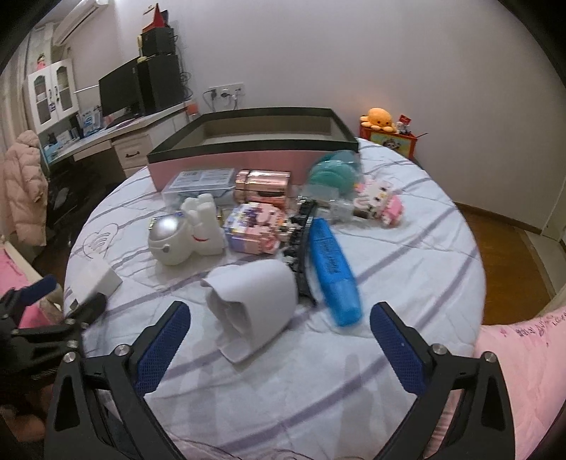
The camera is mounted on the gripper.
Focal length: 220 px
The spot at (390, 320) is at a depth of 9 centimetres.
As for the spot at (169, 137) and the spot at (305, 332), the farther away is the spot at (169, 137).
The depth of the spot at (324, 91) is 106 centimetres.
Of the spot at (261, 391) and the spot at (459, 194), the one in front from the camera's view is the spot at (261, 391).
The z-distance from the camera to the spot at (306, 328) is 13 centimetres.
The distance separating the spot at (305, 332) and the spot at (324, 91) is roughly 137 centimetres.
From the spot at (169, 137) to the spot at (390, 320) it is 37 centimetres.
